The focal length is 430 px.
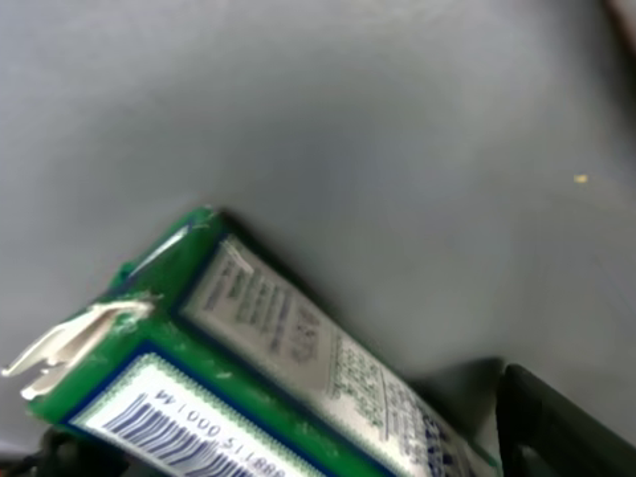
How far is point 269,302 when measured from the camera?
0.077 meters

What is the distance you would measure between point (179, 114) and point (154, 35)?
0.013 meters

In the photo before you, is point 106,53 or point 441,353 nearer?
point 106,53

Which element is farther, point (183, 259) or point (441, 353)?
point (441, 353)

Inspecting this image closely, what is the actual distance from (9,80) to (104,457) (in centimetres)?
6.3

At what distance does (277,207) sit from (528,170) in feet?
0.154

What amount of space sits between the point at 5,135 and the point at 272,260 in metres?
0.051

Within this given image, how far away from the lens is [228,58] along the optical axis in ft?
0.234

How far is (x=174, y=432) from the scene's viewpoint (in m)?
0.059

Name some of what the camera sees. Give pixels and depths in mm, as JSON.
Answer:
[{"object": "green box", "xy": [264, 347], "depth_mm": 67}, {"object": "white barcode label", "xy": [168, 427], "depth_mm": 59}]

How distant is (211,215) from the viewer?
81 millimetres

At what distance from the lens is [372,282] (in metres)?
0.086

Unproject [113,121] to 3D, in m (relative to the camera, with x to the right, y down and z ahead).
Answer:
(-0.035, -0.020, 0.075)

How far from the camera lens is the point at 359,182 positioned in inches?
3.10

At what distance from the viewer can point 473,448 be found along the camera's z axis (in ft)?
0.310

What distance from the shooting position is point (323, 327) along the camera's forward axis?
0.274 ft

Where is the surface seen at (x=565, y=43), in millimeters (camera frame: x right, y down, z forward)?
(41, -33, 69)
